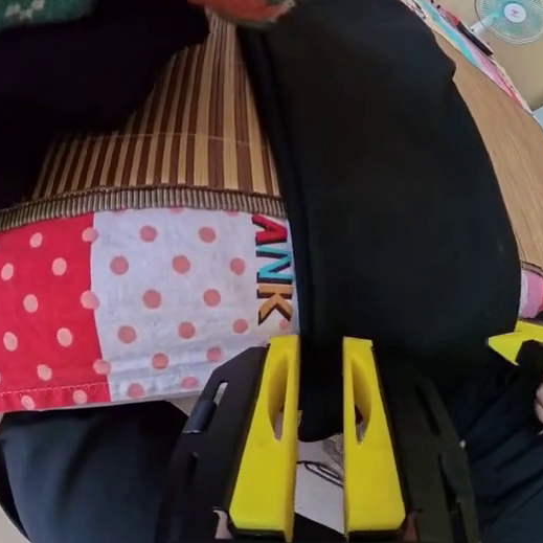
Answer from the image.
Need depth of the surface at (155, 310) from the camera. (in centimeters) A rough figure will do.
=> 17
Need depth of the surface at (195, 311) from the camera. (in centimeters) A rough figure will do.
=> 18
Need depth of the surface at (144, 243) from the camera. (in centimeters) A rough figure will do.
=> 18
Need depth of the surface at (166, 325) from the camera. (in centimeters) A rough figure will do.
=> 18
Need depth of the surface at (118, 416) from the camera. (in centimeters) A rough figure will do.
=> 18
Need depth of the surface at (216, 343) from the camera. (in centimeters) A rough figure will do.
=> 19
